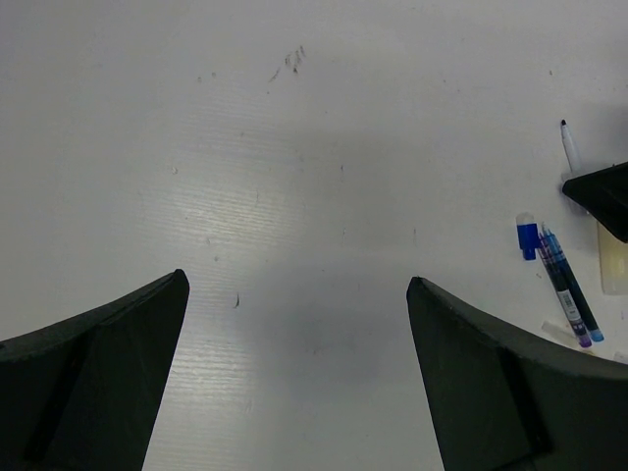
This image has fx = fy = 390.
[request] To put the white pen at (x=572, y=151) dead centre, is aiming the camera a bit more to the right the correct fix?
[reply] yes
[request] With pixel rows counted downward from the top edge, which has the larger row number, the white pen at (x=572, y=151) or the small blue cap at (x=526, y=226)?
[reply] the small blue cap
[request] Which image half, left or right, should the arm drop a lid in so it is on the other side from the small blue cap at (x=526, y=226)?
[reply] left
